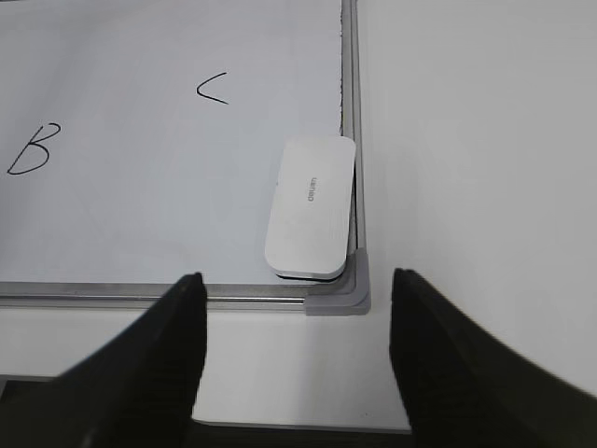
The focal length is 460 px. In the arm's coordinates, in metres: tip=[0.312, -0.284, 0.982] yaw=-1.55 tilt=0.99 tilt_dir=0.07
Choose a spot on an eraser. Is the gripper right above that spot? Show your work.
Eraser: pixel (310, 206)
Spot straight below the gripper: (314, 417)
Offset right in the picture ~ 0.003 m
Offset up in the picture ~ 0.140 m
Picture right, in the arm's axes = (cos(yaw), sin(yaw)) = (cos(-1.55), sin(-1.55)) = (0.021, -1.000)
Picture up, in the arm's axes = (-sin(yaw), cos(yaw)) = (1.000, 0.021)
Move = offset right * picture right + offset up * picture up = 0.003 * (0.021, -1.000) + 0.140 * (1.000, 0.021) = (0.140, 0.000) m
New position = tip + move = (0.312, -0.284) + (0.140, 0.000) = (0.452, -0.284) m
Length of the move = sqrt(0.140**2 + 0.000**2) = 0.140 m
Lined up (within 0.02 m)? 0.140 >= 0.02, so no
